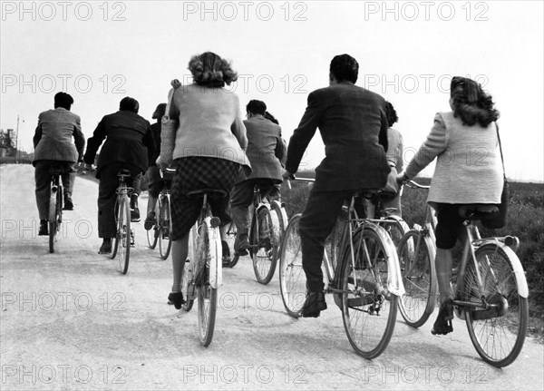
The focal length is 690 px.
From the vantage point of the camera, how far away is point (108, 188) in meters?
8.87

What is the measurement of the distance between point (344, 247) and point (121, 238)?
3.77 meters

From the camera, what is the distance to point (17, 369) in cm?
453

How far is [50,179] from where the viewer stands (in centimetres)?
979

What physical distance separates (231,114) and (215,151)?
0.38 m

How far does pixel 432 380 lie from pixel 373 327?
662 millimetres

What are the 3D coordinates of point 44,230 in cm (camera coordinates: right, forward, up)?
(-320, 969, -50)

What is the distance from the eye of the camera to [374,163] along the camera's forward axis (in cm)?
507

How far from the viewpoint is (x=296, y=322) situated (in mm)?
6039

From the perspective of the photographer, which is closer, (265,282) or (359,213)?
(359,213)

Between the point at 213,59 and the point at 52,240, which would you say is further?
the point at 52,240

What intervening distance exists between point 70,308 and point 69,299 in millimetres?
374

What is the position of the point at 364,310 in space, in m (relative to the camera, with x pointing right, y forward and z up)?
(0.68, 5.11, -0.85)

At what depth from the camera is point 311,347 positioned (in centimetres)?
527

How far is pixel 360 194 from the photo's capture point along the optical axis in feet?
17.3

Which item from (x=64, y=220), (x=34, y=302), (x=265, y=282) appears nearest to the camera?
(x=34, y=302)

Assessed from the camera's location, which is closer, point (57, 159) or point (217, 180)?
point (217, 180)

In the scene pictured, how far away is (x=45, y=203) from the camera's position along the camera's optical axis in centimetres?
977

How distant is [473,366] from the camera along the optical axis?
4.99 meters

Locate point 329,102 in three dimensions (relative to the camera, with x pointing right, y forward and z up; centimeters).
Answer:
(43, 509, 68)

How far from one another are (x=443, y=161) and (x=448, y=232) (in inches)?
21.6

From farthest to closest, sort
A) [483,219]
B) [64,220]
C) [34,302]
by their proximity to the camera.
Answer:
[64,220]
[34,302]
[483,219]

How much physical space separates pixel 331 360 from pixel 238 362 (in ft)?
2.21
